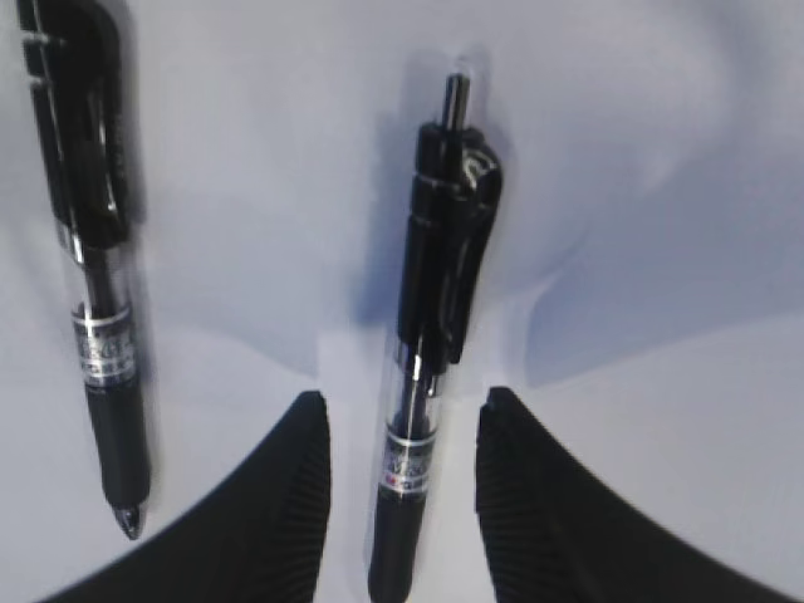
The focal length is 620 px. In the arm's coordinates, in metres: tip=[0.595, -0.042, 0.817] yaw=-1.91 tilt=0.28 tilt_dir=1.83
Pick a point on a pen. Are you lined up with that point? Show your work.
Pen: pixel (459, 172)
Going straight down, the gripper lands at: (406, 381)
Gap right in the picture: about 0.006 m
Gap up in the picture: about 0.045 m
Picture right, in the arm's axes = (cos(yaw), sin(yaw)) = (cos(-1.91), sin(-1.91)) = (-0.333, -0.943)
Picture up, in the arm's axes = (-sin(yaw), cos(yaw)) = (0.943, -0.333)
Move = gap right * picture right + gap up * picture up = 0.006 * (-0.333, -0.943) + 0.045 * (0.943, -0.333) = (0.040, -0.021) m
Goal = tip + move = (0.595, -0.042) + (0.040, -0.021) = (0.635, -0.063) m
Distance to move = sqrt(0.040^2 + (-0.021)^2) = 0.045 m
Lined up (within 0.02 m)? 0.045 >= 0.02, so no
